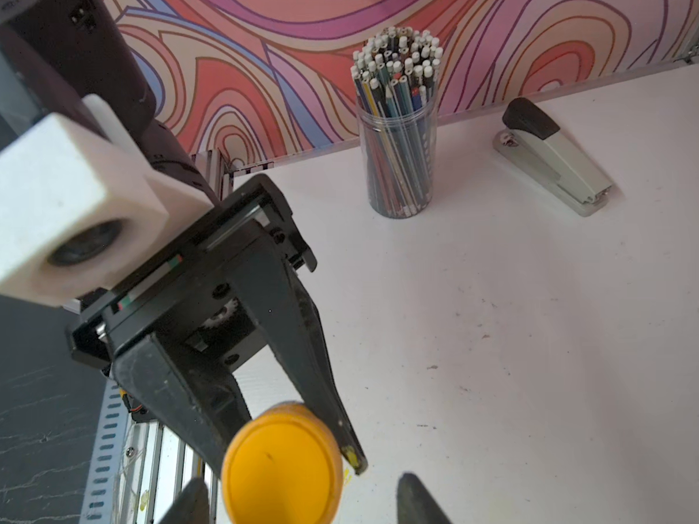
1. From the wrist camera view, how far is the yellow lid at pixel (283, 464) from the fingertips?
The yellow lid at pixel (283, 464) lies roughly 0.5 in from the fingertips.
